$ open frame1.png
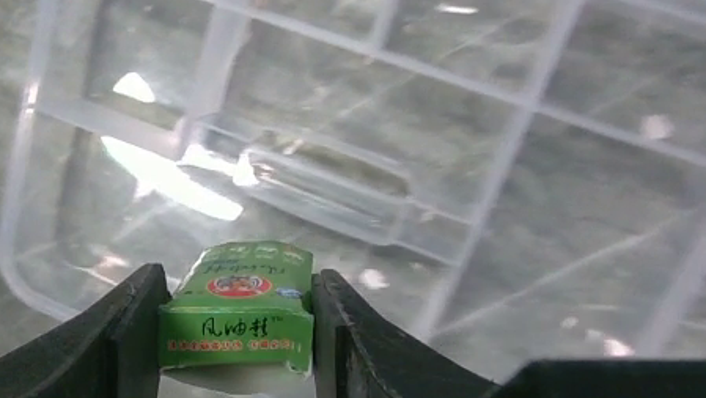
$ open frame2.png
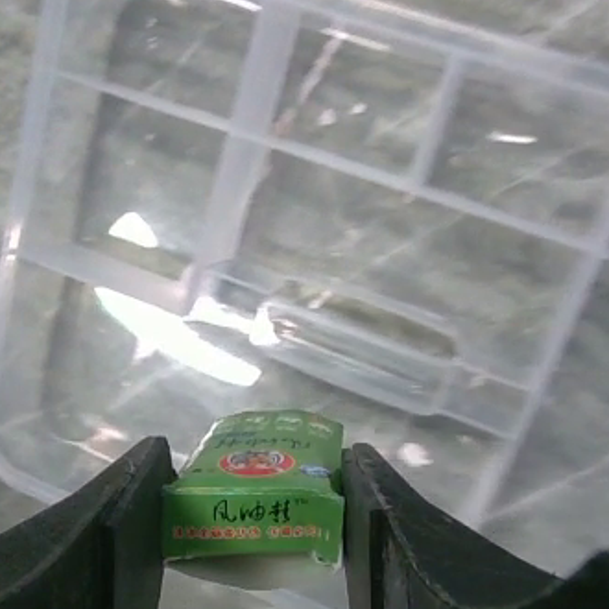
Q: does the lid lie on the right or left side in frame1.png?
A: right
